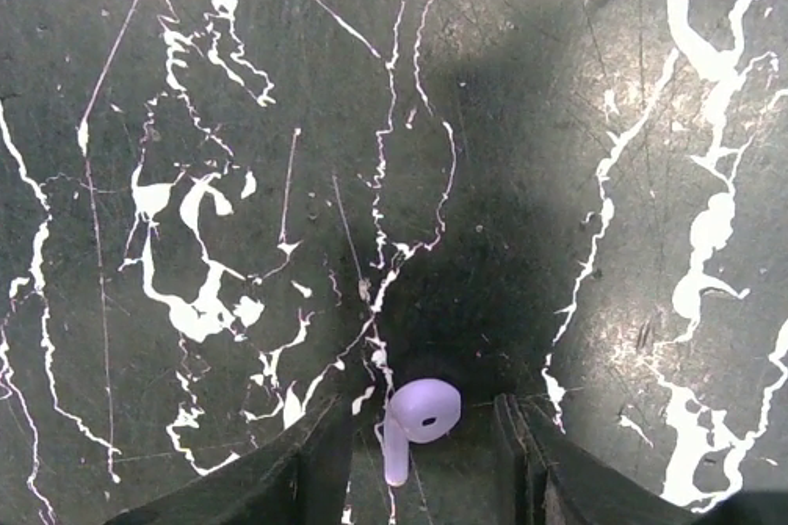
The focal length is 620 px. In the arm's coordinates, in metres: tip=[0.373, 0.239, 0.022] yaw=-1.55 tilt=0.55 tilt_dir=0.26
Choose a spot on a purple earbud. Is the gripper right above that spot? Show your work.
Purple earbud: pixel (425, 408)
Going straight down, the gripper lands at: (422, 405)
Error right in the picture ≈ 0.001 m
Error up in the picture ≈ 0.000 m
Picture right, in the arm's axes = (cos(yaw), sin(yaw)) = (cos(-1.55), sin(-1.55)) = (0.021, -1.000)
Picture up, in the arm's axes = (-sin(yaw), cos(yaw)) = (1.000, 0.021)
Move = error right × picture right + error up × picture up = 0.001 × (0.021, -1.000) + 0.000 × (1.000, 0.021) = (0.000, -0.001) m
Goal = tip + move = (0.373, 0.239) + (0.000, -0.001) = (0.373, 0.238) m
Distance to move = √(0.000² + (-0.001)²) = 0.001 m
Lined up (within 0.02 m)? 0.001 < 0.02, so yes
